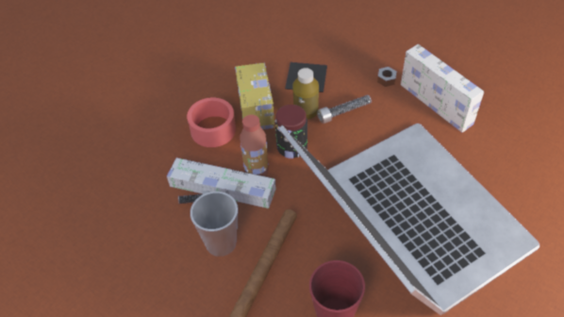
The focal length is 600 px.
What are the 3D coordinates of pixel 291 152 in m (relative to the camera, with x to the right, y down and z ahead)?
(0.020, -0.012, 1.176)

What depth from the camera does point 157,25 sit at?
4.796ft

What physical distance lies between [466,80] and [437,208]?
27.5cm

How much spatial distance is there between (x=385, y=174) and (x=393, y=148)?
68 millimetres

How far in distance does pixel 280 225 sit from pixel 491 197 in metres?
0.401

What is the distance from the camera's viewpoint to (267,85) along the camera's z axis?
122.1 cm

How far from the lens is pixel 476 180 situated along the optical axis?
3.716 ft

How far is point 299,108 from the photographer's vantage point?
45.14 inches

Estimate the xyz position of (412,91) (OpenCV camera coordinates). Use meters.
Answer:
(0.285, -0.147, 1.288)

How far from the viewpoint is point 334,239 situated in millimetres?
1082

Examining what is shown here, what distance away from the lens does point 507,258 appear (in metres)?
1.030

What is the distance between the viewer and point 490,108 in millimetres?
1260

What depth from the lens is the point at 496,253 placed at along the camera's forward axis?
103.6 centimetres

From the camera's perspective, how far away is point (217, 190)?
44.42 inches

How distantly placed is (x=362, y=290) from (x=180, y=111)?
23.21 inches

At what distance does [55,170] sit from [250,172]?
0.383m

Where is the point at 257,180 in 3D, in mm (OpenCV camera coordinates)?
(-46, 41, 1126)
